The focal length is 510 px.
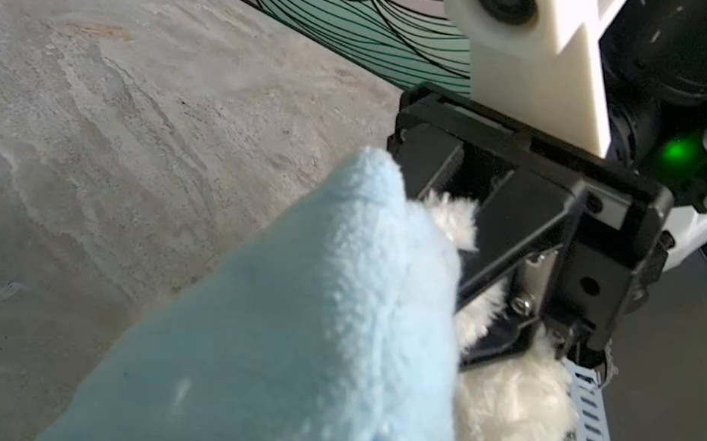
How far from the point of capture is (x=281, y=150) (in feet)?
1.555

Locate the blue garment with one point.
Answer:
(271, 389)

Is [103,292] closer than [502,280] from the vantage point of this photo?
No

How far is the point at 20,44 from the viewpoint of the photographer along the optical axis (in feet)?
1.336

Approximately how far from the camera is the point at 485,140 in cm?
17.1

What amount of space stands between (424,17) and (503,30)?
1.788 feet

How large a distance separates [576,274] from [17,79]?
415mm

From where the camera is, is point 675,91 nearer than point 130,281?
Yes

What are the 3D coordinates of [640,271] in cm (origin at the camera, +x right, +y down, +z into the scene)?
(9.4, 1.5, 16.7)

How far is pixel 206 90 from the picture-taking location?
1.544ft

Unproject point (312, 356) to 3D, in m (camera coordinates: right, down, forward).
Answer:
(-0.006, 0.018, 0.077)

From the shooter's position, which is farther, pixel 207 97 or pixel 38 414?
pixel 207 97

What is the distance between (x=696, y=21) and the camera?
7.00 inches

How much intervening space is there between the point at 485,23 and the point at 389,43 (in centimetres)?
56.3

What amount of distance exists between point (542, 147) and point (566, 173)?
0.017 m

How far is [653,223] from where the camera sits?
0.508 feet

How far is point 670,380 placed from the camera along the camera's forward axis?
21.32 inches

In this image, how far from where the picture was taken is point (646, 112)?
22.1 cm
